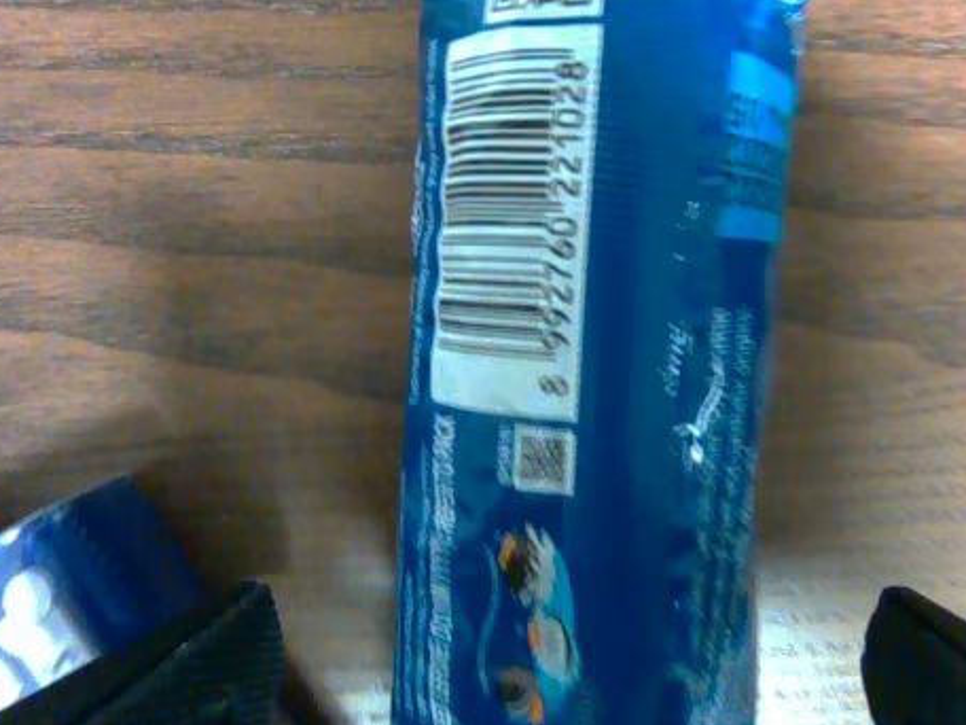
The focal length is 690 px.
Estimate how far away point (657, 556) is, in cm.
6.5
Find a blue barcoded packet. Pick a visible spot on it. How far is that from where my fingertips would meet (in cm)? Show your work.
Where the fingertips would meet: at (559, 623), depth ≈ 9.5 cm
Blue barcoded packet: at (594, 382), depth ≈ 6.3 cm
Forward = object depth - fingertip depth = 6.3 - 9.5 = -3.2 cm
Right of the fingertips ≈ 0.3 cm
Down from the fingertips ≈ -3.3 cm
Total distance = sqrt(forward^2 + right^2 + down^2) = sqrt((-3.2)^2 + 0.3^2 + (-3.3)^2) = 4.6 cm
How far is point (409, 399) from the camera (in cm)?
7.6
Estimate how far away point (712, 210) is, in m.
0.063
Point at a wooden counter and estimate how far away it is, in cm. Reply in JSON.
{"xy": [138, 253], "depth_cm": 10.2}
